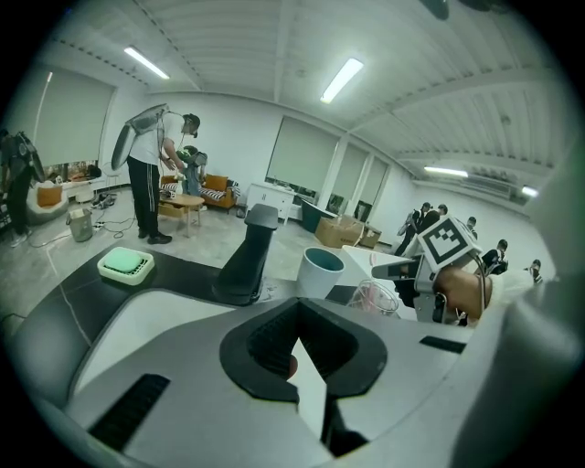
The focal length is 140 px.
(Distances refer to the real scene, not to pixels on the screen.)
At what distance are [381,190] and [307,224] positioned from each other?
2642 millimetres

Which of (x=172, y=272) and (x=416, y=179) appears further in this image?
(x=416, y=179)

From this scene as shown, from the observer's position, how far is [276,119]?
8.850ft

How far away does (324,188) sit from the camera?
11.554 ft

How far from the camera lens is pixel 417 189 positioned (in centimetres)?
370.1

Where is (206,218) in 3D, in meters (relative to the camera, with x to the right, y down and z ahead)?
(-1.611, -0.239, 2.202)

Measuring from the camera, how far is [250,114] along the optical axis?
253.7cm

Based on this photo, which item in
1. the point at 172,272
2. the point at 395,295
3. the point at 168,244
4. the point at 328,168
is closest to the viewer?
the point at 172,272

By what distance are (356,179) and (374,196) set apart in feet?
2.69

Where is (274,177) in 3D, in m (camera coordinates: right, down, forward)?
(-0.540, -1.355, 3.269)

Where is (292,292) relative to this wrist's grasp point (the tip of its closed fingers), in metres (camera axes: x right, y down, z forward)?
(-0.016, 0.086, 0.196)

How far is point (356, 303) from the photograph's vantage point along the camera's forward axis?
239mm

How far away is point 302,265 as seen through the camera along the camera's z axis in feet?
0.77

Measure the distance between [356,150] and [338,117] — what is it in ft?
3.45

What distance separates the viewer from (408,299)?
20.6 cm

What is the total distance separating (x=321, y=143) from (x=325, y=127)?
1.444 ft

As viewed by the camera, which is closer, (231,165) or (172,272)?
(172,272)

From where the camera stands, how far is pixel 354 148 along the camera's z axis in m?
3.28

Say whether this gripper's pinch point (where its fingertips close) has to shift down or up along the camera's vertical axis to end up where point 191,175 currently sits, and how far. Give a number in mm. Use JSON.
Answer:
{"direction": "up", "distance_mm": 1076}

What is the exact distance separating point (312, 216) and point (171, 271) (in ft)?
9.63

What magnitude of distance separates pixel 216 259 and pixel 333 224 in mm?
2072

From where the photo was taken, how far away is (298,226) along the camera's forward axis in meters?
3.36

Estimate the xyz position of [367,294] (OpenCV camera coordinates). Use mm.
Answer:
(156, 137, 268)

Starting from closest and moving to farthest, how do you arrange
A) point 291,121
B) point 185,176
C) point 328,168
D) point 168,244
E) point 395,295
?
point 395,295 < point 168,244 < point 185,176 < point 291,121 < point 328,168

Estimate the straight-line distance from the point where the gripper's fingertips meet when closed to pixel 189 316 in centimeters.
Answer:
22.1

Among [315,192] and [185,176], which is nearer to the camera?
[185,176]

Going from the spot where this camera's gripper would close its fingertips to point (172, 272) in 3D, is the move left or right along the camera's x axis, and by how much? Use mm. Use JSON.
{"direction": "left", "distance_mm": 275}
